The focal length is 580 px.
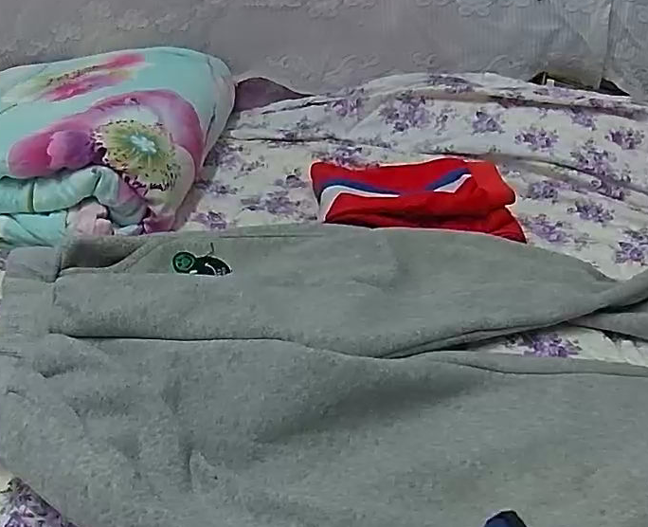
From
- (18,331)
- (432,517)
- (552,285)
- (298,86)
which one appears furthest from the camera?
(298,86)

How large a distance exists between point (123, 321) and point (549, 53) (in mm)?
748

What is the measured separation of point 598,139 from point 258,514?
741 millimetres

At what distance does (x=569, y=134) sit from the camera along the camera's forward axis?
78.3cm

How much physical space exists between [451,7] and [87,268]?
65.3 cm

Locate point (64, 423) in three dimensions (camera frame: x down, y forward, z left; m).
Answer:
(0.077, 0.261, 0.128)

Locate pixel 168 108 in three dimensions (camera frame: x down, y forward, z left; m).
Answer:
(-0.178, 0.624, 0.169)

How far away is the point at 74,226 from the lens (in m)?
0.515

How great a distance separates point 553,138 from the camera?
2.550ft

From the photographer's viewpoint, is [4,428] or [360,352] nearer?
[4,428]

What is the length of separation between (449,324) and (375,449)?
0.124 m

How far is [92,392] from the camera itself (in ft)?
0.993

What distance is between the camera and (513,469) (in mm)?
332

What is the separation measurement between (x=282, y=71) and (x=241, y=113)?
0.309 ft

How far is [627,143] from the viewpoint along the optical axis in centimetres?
78.9

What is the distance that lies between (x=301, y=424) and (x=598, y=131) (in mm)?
693

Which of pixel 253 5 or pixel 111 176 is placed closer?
pixel 111 176

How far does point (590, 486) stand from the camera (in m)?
0.313

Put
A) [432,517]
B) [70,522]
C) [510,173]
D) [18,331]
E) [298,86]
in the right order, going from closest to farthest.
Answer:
[70,522] < [432,517] < [18,331] < [510,173] < [298,86]

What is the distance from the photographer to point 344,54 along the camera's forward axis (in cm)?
86.2

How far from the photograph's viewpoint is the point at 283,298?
412 mm

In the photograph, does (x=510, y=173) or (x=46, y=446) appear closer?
(x=46, y=446)

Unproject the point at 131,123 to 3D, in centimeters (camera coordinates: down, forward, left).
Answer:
(-14.7, 55.8, 19.0)
